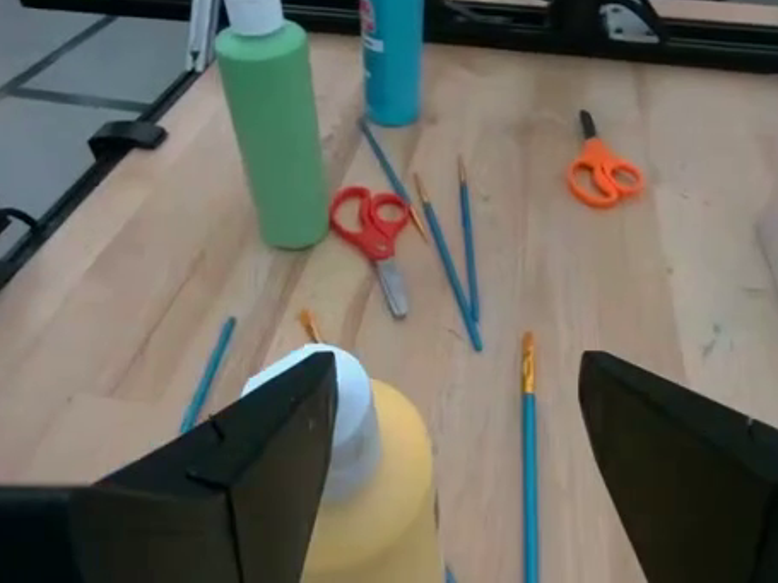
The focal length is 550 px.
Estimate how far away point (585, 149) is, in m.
0.445
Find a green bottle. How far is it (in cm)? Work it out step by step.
Location: (260, 47)
Edges: (231, 117), (314, 105)
Apparent size = √((314 − 231)² + (117 − 105)²) = 84 px
Real size ≈ 4.7 cm
Distance from the camera = focal length × real size / apparent size = 550 × 4.7 / 84 = 30.8 cm
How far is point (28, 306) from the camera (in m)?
0.341
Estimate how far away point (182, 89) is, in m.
0.526
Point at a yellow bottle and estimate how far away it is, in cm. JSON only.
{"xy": [375, 530], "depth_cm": 12.4}
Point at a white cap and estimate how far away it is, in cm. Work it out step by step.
Location: (250, 4)
Edges: (227, 9), (279, 0)
Apparent size = √((279 − 227)² + (9 − 0)²) = 53 px
Real size ≈ 2.6 cm
Distance from the camera = focal length × real size / apparent size = 550 × 2.6 / 53 = 27.0 cm
